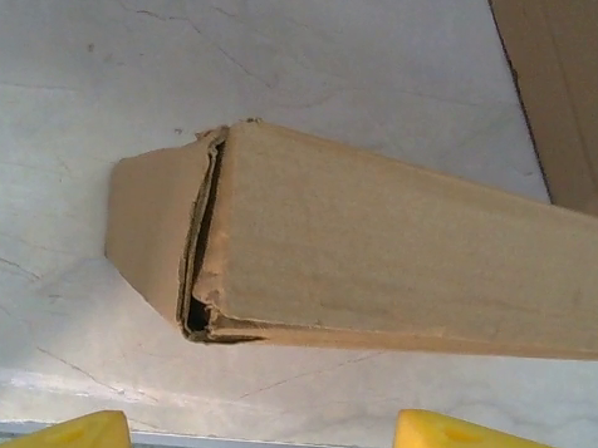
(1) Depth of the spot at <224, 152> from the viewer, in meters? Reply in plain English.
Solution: The spot at <224, 152> appears at a camera distance of 0.118 m.
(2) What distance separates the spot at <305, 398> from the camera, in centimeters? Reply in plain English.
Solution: The spot at <305, 398> has a depth from the camera of 32.9 cm.
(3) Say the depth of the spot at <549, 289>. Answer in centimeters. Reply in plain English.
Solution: From the viewpoint of this photo, the spot at <549, 289> is 17.6 cm away.
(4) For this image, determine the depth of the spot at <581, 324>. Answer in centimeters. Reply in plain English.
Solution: The spot at <581, 324> has a depth from the camera of 18.3 cm.
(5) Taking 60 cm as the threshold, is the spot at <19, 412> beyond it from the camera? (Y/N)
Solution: N
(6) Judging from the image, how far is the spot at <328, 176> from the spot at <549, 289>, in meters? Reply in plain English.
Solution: The vector from the spot at <328, 176> to the spot at <549, 289> has a length of 0.098 m.
